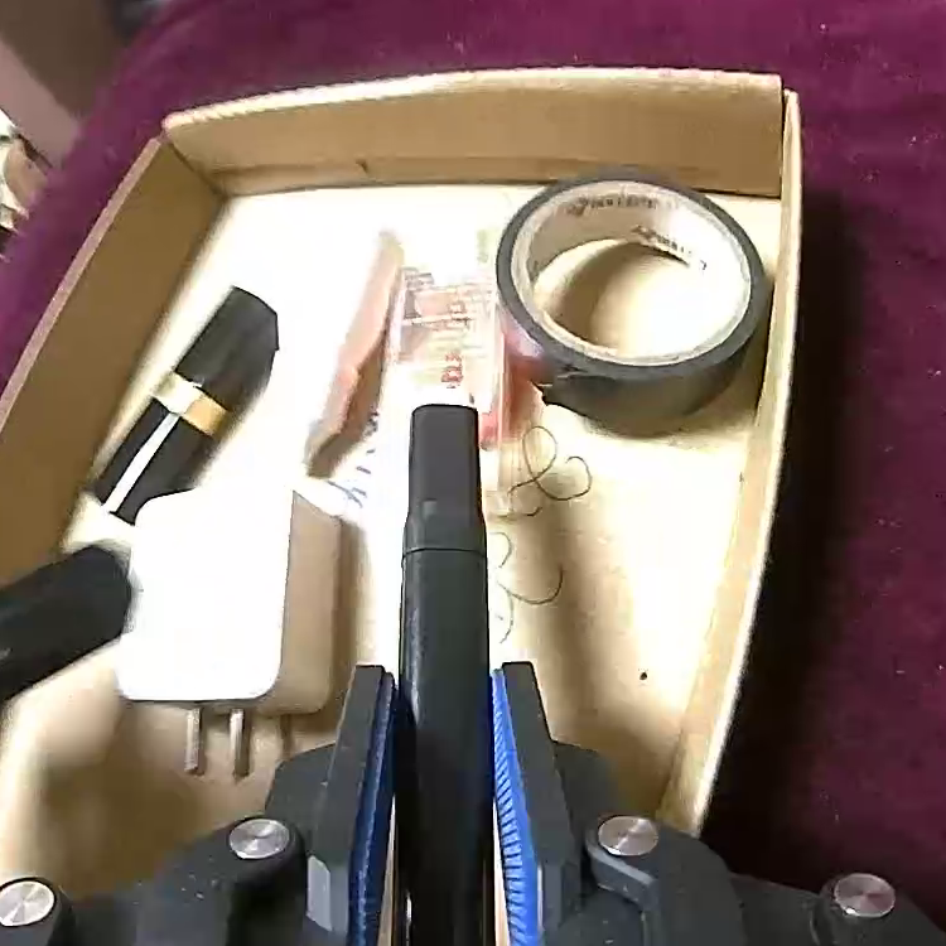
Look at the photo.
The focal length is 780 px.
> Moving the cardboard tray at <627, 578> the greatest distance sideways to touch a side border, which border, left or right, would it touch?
left
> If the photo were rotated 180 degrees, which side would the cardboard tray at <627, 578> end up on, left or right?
left
